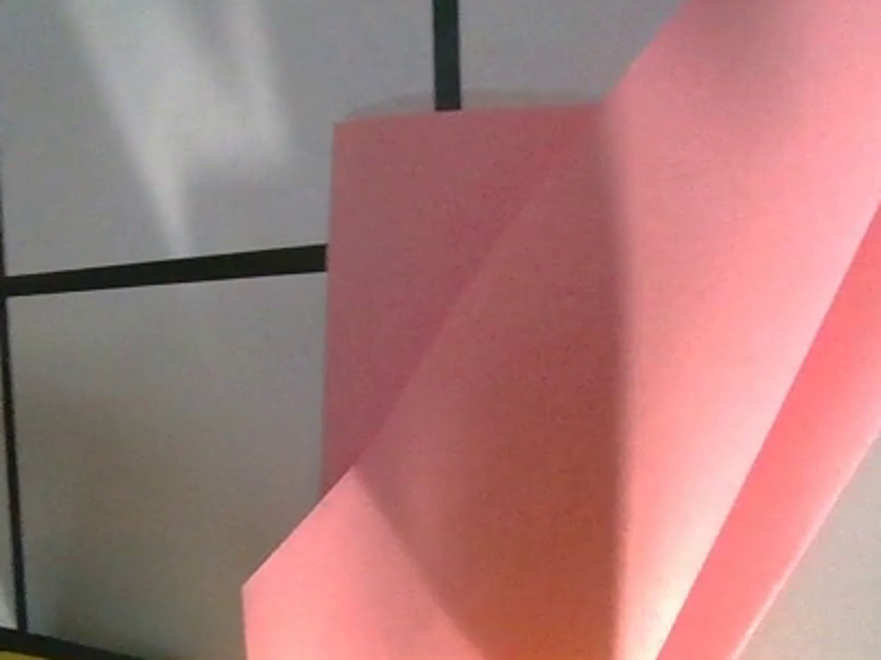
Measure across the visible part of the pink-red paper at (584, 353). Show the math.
Actual size: about 7.3 cm
Edges: (333, 196), (829, 506)
Apparent size = sqrt((829 - 333)^2 + (506 - 196)^2) = 585 px
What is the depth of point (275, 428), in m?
0.131
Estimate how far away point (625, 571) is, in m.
0.099
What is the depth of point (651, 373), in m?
0.097
